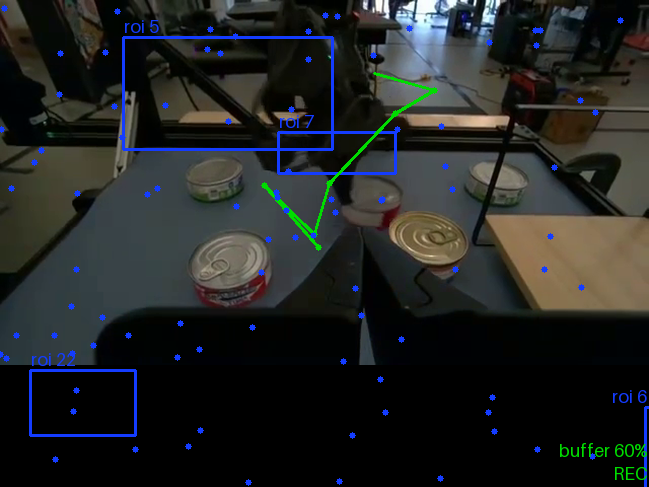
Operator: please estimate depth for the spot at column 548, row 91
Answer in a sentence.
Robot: That's 2.94 m.
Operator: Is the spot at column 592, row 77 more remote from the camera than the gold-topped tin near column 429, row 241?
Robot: Yes.
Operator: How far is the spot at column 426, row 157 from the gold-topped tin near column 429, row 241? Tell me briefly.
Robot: Around 0.28 m.
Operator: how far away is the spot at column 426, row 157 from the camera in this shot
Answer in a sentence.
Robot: It's 0.61 m away.
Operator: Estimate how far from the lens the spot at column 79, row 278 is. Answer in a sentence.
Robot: Its depth is about 0.37 m.
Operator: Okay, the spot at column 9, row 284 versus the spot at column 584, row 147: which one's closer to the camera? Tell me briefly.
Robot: Closer: the spot at column 9, row 284
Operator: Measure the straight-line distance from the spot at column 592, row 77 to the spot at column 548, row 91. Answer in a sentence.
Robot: It's about 1.55 m.
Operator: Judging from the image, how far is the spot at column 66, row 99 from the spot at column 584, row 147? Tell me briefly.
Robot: Around 4.50 m, point to point.
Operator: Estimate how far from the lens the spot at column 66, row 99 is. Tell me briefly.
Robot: Close to 2.81 m.
